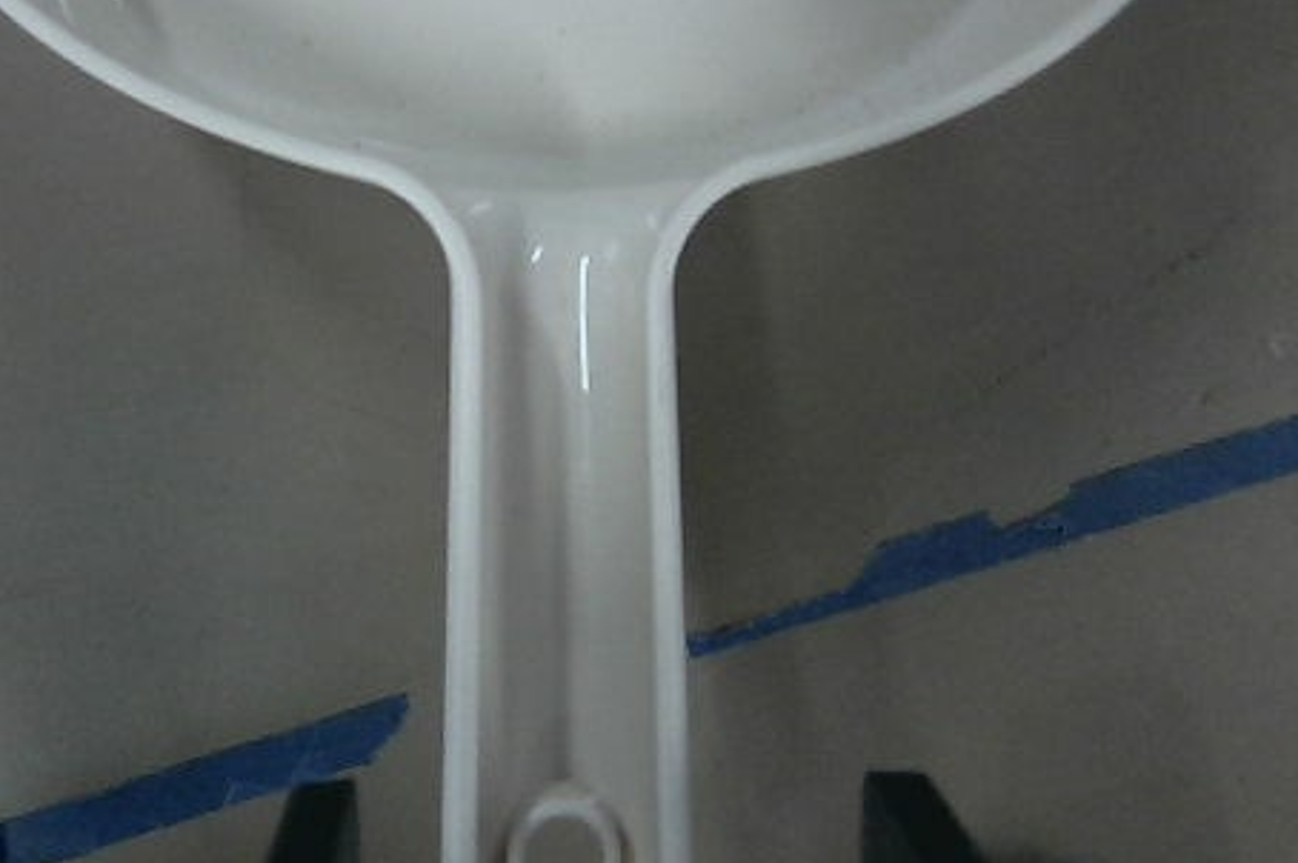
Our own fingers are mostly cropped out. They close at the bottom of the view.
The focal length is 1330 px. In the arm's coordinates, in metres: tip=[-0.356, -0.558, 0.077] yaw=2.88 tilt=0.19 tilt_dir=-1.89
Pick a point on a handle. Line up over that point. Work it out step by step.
Handle: at (564, 530)
Where the gripper would land: (605, 837)
Gap right in the image ≈ -0.004 m
Gap up in the image ≈ 0.037 m
Image right, in the arm's axes = (cos(yaw), sin(yaw)) = (cos(2.88), sin(2.88)) = (-0.966, 0.259)
Image up, in the arm's axes = (-sin(yaw), cos(yaw)) = (-0.259, -0.966)
Move = gap right × image right + gap up × image up = -0.004 × (-0.966, 0.259) + 0.037 × (-0.259, -0.966) = (-0.006, -0.037) m
Goal = tip + move = (-0.356, -0.558) + (-0.006, -0.037) = (-0.362, -0.595) m
Distance to move = √((-0.006)² + (-0.037)²) = 0.037 m
Lined up to begin with (within 0.02 m)? 0.037 ≥ 0.02, so no
